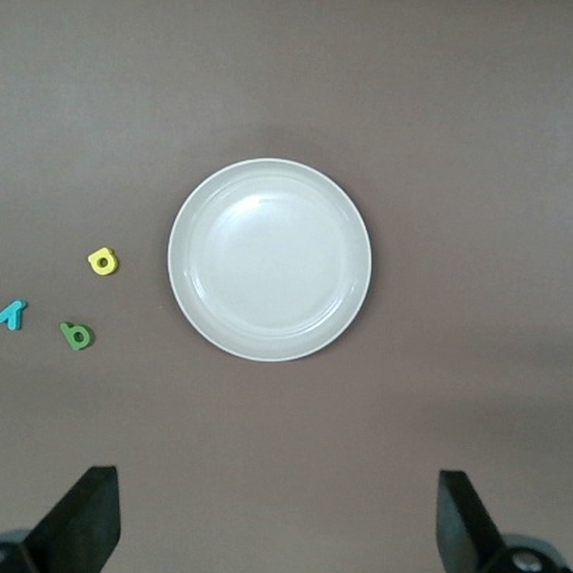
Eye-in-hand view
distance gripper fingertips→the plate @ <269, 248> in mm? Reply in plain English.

394 mm, roughly.

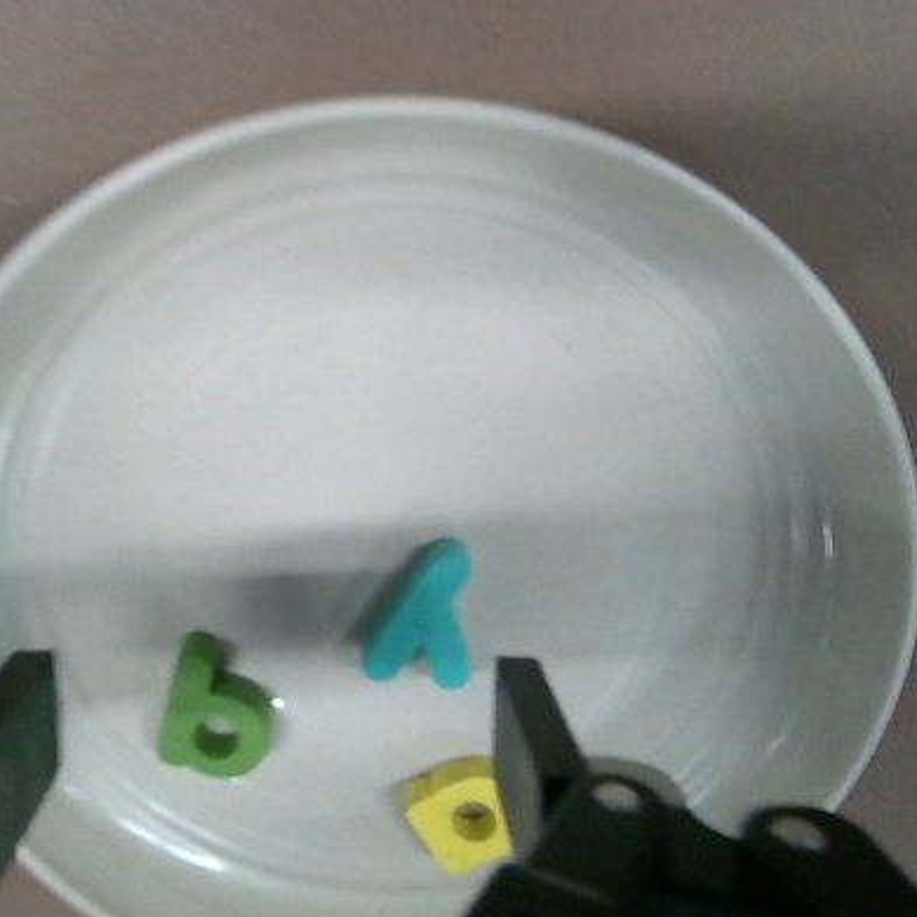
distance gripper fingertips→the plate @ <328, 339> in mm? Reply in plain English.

67 mm, roughly.

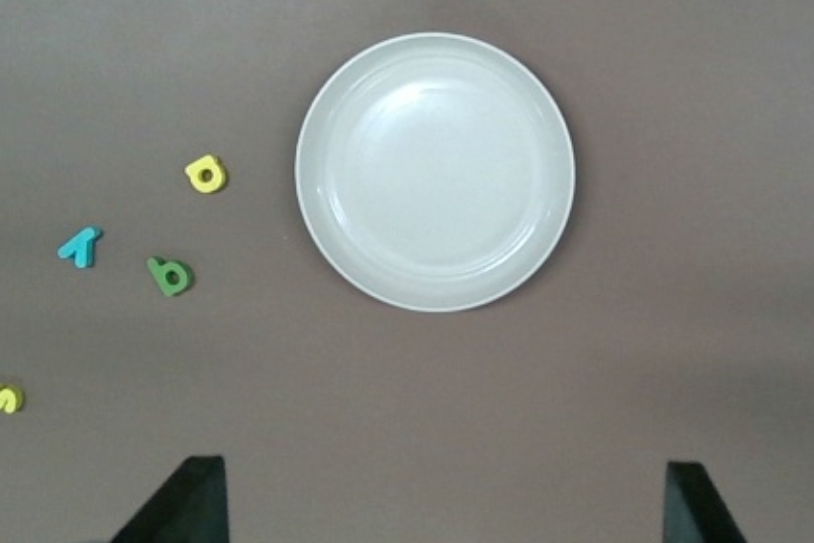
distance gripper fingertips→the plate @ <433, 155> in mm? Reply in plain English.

395 mm, roughly.

